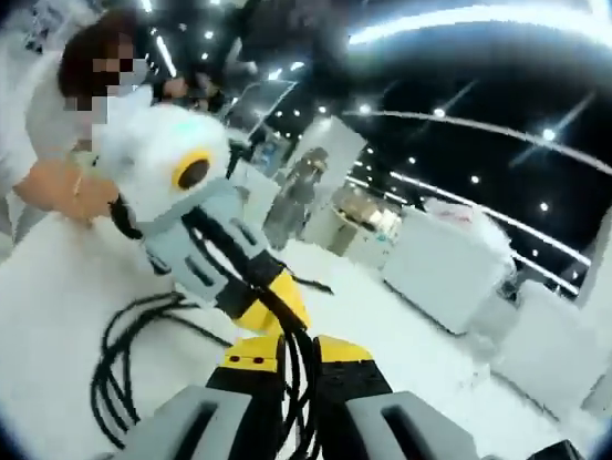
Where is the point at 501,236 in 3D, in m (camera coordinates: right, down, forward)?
(0.621, 0.028, 0.551)

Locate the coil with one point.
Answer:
(124, 382)

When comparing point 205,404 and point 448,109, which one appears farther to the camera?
point 448,109

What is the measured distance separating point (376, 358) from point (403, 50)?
319.0 cm

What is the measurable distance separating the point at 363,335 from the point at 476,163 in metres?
4.379

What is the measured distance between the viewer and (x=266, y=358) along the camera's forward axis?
7.9cm

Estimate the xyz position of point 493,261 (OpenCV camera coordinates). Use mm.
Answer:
(503, 89, 479)

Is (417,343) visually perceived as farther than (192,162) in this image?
Yes

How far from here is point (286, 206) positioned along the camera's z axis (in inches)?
19.79

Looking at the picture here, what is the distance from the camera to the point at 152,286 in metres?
0.197

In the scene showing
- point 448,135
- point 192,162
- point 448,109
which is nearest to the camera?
point 192,162

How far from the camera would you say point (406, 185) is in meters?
4.911

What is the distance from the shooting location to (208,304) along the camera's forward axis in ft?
0.468

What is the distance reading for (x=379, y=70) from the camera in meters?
2.762

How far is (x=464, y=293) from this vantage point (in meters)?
0.534

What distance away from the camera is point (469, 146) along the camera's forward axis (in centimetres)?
302.2

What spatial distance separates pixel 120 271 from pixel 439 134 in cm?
439.6

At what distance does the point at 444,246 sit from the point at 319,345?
67.0 centimetres
